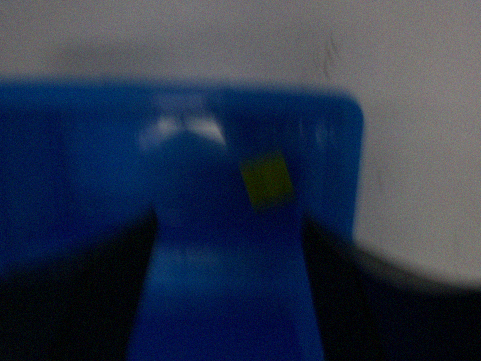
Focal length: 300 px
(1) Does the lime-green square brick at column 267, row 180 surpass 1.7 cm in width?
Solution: Yes
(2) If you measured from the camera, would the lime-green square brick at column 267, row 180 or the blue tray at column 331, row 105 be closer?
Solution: The blue tray
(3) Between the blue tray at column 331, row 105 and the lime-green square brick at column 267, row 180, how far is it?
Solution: Roughly 8.0 cm
